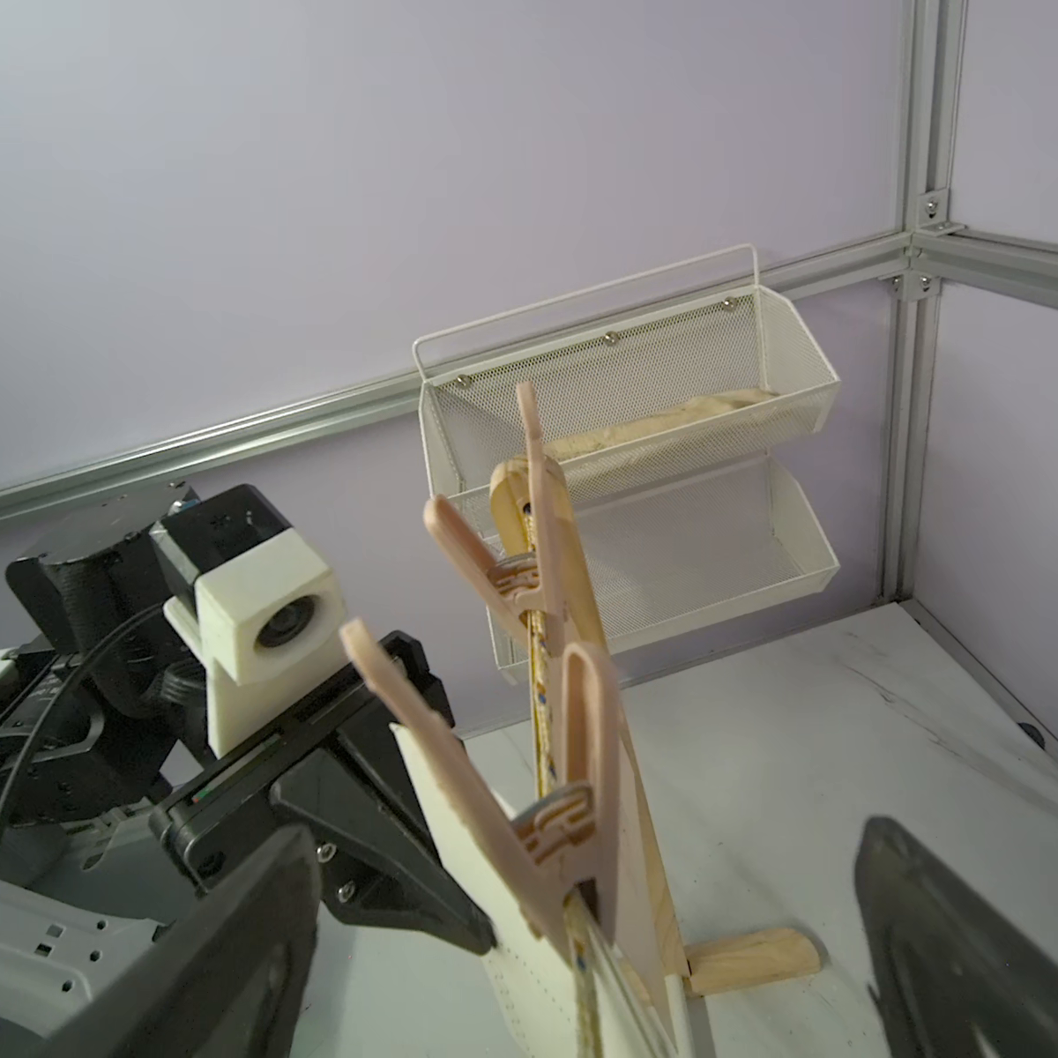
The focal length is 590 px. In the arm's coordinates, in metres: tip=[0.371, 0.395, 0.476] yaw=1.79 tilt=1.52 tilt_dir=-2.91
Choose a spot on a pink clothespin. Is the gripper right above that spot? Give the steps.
Pink clothespin: at (565, 805)
Where the gripper would land: (598, 916)
Error right in the picture ≈ -0.003 m
Error up in the picture ≈ 0.010 m
Picture right, in the arm's axes = (cos(yaw), sin(yaw)) = (cos(1.79), sin(1.79)) = (-0.217, 0.976)
Picture up, in the arm's axes = (-sin(yaw), cos(yaw)) = (-0.976, -0.217)
Move = error right × picture right + error up × picture up = -0.003 × (-0.217, 0.976) + 0.010 × (-0.976, -0.217) = (-0.009, -0.005) m
Target = tip + move = (0.371, 0.395) + (-0.009, -0.005) = (0.362, 0.390) m
Distance to move = √((-0.009)² + (-0.005)²) = 0.010 m
Lined up (within 0.02 m)? 0.010 < 0.02, so yes
